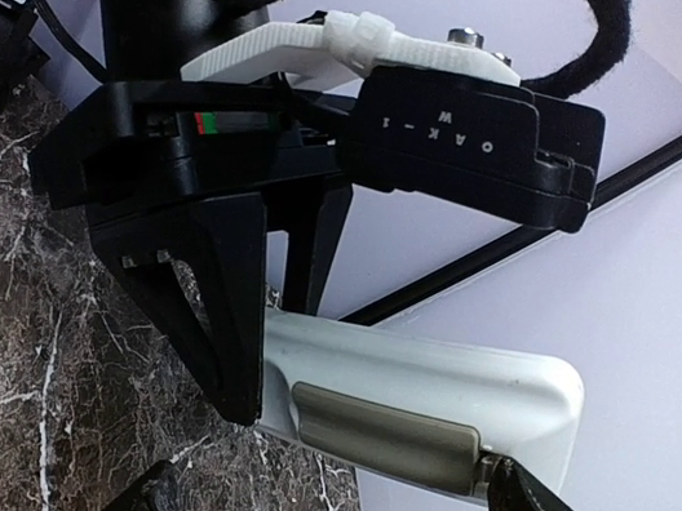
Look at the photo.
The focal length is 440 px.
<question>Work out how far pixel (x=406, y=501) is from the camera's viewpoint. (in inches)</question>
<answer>Depth: 24.7 inches.</answer>
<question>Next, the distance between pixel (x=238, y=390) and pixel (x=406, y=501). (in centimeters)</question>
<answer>Close to 62.5 centimeters.</answer>
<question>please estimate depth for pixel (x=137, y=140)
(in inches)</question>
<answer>Close to 3.4 inches.</answer>
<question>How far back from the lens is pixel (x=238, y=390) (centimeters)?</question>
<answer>Approximately 12.7 centimeters.</answer>
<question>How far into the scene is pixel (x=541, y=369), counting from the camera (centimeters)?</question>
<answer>9.2 centimeters or so.</answer>
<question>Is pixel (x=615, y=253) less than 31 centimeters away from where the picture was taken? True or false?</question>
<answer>false</answer>
